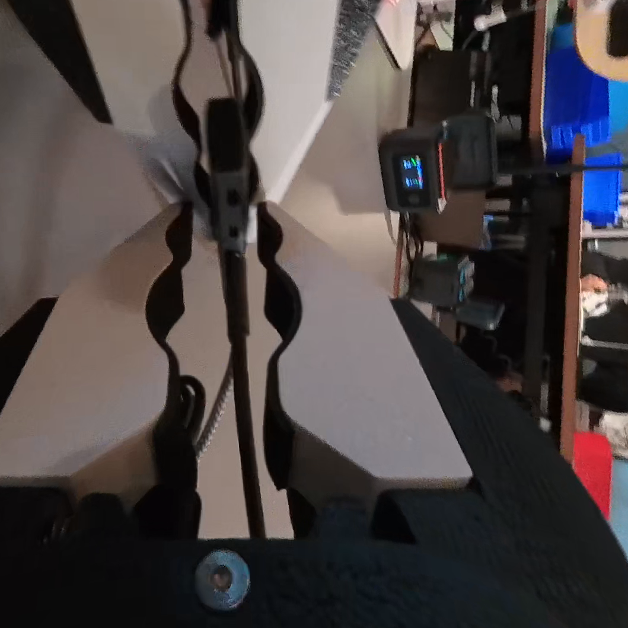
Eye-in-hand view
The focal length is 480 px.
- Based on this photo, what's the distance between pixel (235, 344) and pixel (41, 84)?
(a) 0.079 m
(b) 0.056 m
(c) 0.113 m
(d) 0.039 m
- (c) 0.113 m
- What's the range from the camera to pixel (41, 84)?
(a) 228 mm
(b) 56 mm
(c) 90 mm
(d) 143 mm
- (d) 143 mm
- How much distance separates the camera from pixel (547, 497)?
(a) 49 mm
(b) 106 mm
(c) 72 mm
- (c) 72 mm
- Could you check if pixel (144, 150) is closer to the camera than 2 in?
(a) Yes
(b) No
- (b) No
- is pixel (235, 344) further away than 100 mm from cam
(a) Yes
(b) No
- (a) Yes
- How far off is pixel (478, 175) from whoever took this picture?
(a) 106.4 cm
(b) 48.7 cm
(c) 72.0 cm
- (b) 48.7 cm
